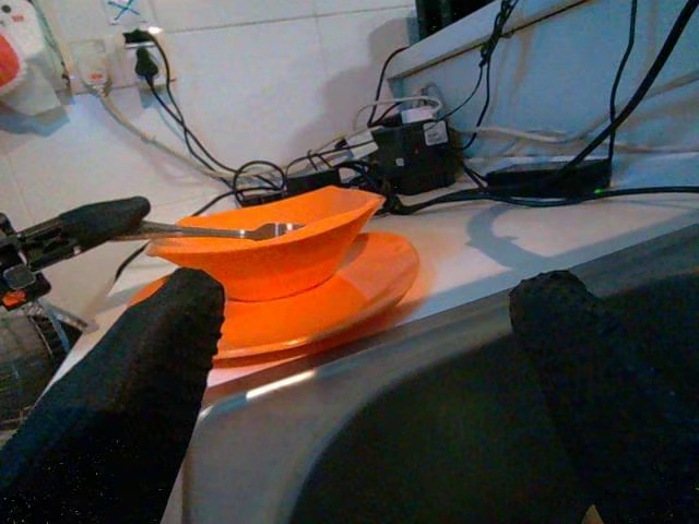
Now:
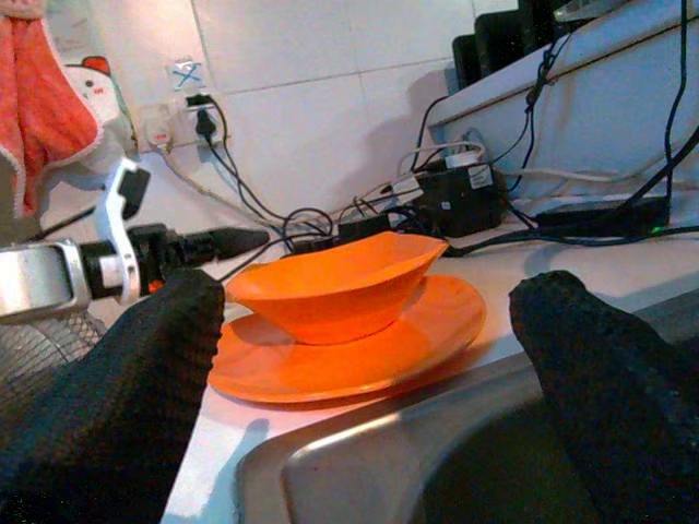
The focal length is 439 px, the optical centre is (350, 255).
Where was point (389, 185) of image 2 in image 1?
[343, 139]
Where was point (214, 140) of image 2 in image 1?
[156, 83]
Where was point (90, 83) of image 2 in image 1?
[7, 8]
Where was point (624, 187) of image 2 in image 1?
[571, 148]
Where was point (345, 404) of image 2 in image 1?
[269, 360]
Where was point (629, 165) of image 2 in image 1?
[577, 126]
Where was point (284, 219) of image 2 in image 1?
[235, 172]
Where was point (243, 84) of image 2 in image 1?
[188, 22]
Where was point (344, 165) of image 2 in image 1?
[299, 116]
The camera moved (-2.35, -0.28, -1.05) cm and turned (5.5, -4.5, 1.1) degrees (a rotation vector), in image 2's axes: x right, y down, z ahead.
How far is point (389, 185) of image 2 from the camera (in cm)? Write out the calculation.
Same point in image 1: (343, 139)
Lens distortion: small
Without the rotation = (343, 139) rotated by (-5.5, 4.5, -1.1) degrees = (376, 183)
Parallax in x = 376 - 389 = -13 px
Pixels from centre = 376 - 350 = 26 px
Depth = (focal length * move right - pixels from centre * move ahead) / parallax = (439 * (-2.35) - 26 * (-1.05)) / (-13) = (-1031.65 - (-27.3)) / (-13) = -1004.35 / (-13) = 77.3 cm
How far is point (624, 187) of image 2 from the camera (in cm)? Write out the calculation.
Same point in image 1: (571, 148)
Lens distortion: small
Without the rotation = (571, 148) rotated by (-5.5, 4.5, -1.1) degrees = (609, 183)
Parallax in x = 609 - 624 = -15 px
Pixels from centre = 609 - 350 = 259 px
Depth = (focal length * move right - pixels from centre * move ahead) / parallax = (439 * (-2.35) - 259 * (-1.05)) / (-15) = (-1031.65 - (-271.95)) / (-15) = -759.7 / (-15) = 50.6 cm
